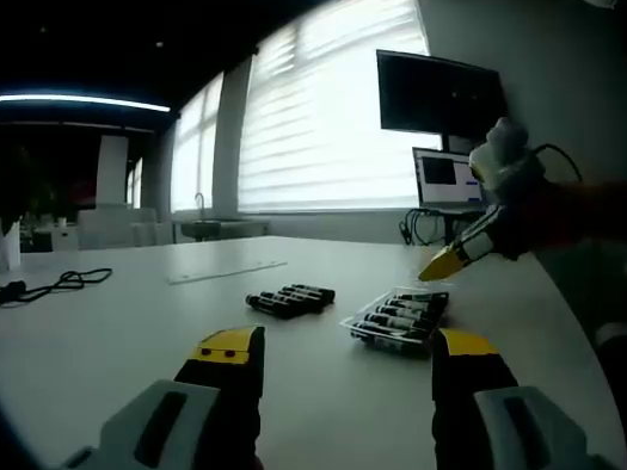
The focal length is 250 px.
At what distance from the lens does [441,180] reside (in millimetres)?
887

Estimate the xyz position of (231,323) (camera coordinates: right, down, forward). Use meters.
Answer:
(-0.113, 0.118, 0.313)

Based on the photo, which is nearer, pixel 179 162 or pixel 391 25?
pixel 391 25

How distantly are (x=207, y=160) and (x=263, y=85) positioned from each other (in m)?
1.168

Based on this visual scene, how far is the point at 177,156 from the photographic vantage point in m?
3.380

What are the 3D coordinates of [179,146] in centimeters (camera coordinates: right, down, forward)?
(-208.1, -133.6, 331.8)

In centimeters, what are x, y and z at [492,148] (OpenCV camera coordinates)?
(17.6, -8.8, 19.5)

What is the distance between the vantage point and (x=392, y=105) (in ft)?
2.804

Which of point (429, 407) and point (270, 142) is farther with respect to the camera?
point (270, 142)

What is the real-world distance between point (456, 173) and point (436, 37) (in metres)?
0.876

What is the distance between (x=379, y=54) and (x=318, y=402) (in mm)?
1113

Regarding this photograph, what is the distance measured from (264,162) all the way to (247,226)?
0.527 meters

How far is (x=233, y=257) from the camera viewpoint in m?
0.756

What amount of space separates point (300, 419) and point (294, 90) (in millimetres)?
2016

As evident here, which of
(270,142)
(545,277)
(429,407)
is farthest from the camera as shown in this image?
(270,142)

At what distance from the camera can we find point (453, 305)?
289mm

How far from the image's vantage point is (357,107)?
1.399 m

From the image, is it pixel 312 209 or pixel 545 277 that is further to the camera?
pixel 312 209

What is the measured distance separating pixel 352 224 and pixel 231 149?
5.075 feet

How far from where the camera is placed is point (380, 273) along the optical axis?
509 millimetres

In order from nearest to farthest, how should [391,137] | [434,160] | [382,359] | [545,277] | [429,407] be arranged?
[429,407] → [382,359] → [545,277] → [434,160] → [391,137]

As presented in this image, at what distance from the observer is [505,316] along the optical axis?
0.733 feet

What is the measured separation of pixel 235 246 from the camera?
3.218 feet
